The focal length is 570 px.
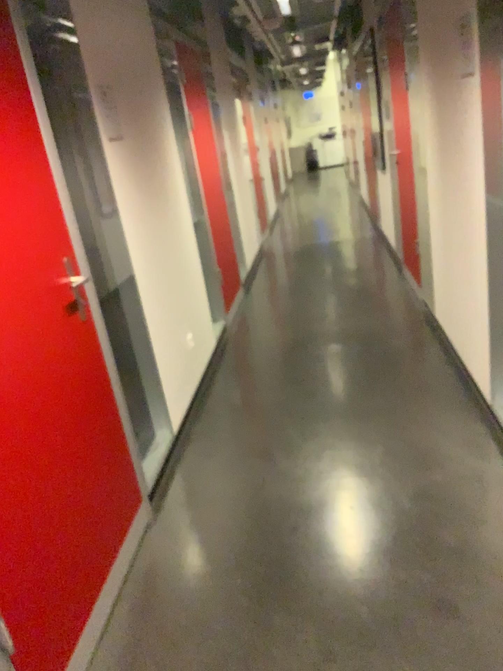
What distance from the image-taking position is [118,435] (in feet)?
7.21

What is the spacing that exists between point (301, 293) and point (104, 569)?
337cm

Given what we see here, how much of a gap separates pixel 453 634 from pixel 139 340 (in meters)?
1.71

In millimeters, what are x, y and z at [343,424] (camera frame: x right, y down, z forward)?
(459, 477, 2795)

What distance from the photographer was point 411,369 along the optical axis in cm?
325

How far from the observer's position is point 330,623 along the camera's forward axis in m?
1.70

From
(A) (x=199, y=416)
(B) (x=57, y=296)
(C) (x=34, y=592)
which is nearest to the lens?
(C) (x=34, y=592)

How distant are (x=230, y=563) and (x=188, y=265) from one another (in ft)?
6.38

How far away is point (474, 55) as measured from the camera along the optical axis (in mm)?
2125

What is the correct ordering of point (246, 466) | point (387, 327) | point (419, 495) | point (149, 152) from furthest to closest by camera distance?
1. point (387, 327)
2. point (149, 152)
3. point (246, 466)
4. point (419, 495)

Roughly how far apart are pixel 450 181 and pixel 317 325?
172cm

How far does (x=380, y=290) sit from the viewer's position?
186 inches

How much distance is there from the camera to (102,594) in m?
1.86

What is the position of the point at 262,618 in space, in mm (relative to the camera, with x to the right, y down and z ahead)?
(37, 905, 1762)

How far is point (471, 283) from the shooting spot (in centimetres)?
254

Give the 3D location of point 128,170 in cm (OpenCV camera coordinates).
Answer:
(-57, -73, 263)

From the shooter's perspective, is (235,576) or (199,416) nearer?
(235,576)

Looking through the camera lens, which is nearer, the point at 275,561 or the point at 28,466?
the point at 28,466

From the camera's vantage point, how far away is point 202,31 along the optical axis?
425 cm

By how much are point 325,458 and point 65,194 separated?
155cm

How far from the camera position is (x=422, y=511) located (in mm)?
2107

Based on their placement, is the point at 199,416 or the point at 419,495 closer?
the point at 419,495

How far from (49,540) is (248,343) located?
257 centimetres
